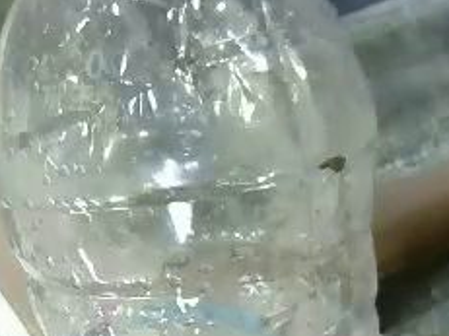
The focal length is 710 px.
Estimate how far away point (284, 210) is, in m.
0.08
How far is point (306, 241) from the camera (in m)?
0.09
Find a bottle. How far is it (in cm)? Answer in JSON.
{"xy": [179, 131], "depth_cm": 8.0}
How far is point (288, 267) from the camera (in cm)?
8.5
